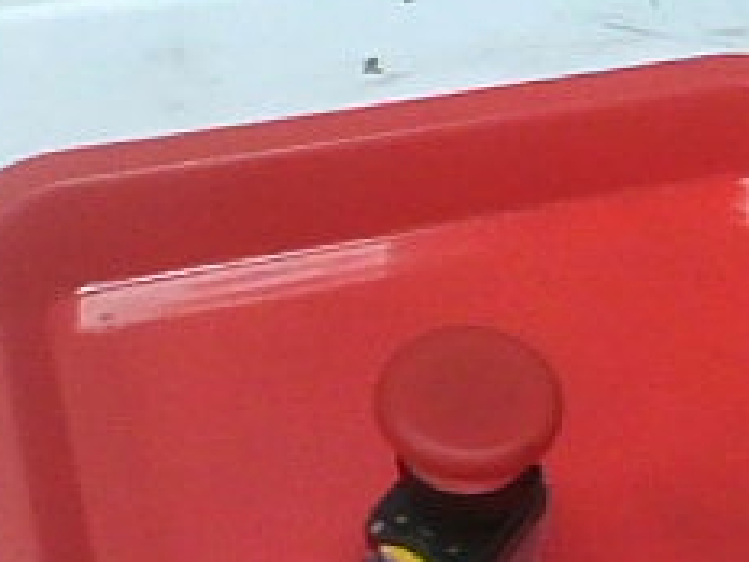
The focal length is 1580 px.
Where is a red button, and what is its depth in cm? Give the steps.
Pixel: (466, 402)
Opposite edges: (408, 345), (529, 466)
Span in pixels = √((529 - 408)² + (466 - 345)²) = 171 px
True span ≈ 3.7 cm
Depth = focal length × true span / span in pixels = 1580 × 3.7 / 171 = 34.2 cm
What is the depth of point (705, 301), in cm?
44.6
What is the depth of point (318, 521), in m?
0.385
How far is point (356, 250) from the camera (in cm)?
44.5
